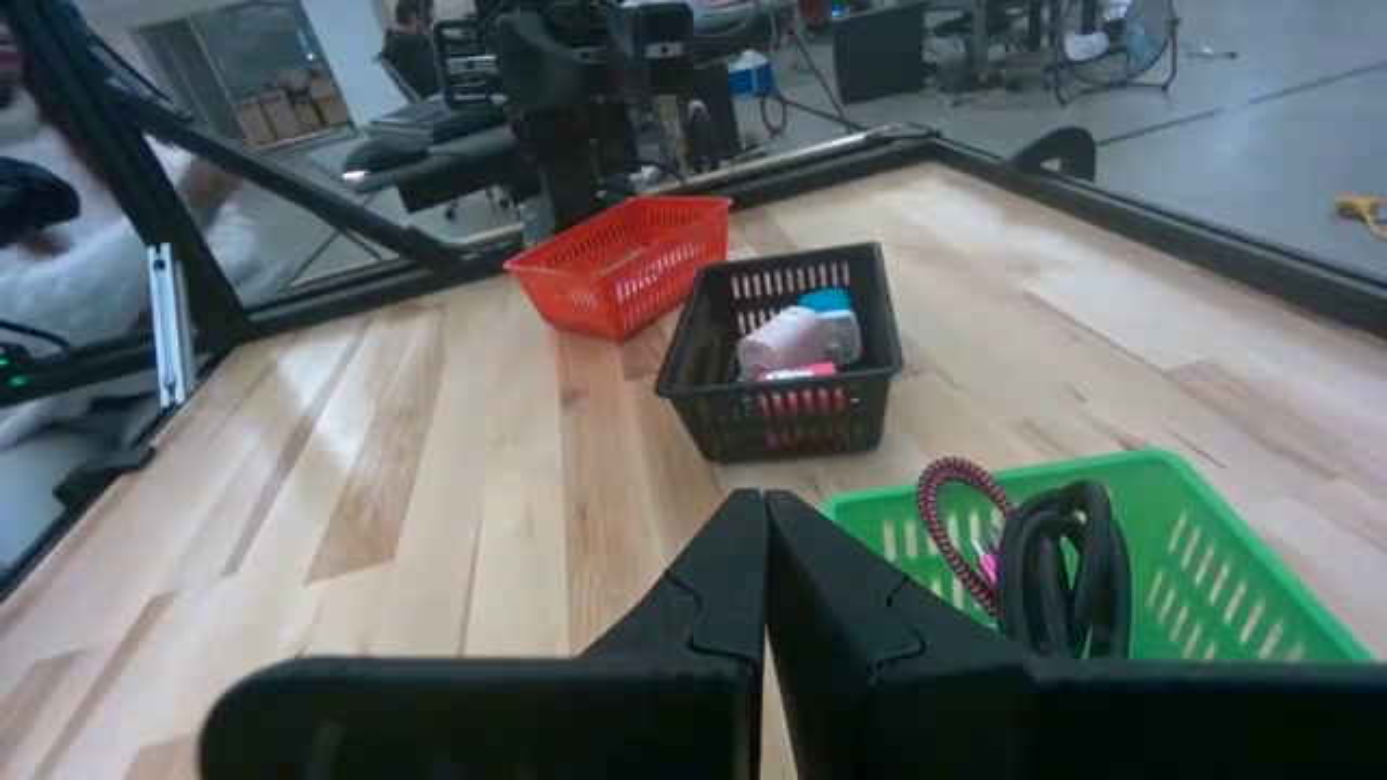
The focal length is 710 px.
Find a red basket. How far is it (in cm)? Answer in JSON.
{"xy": [603, 278], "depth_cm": 47.3}
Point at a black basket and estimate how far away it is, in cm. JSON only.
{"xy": [796, 419], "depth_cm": 33.7}
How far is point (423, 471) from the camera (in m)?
0.413
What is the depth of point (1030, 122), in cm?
369.3
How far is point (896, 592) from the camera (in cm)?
7.1
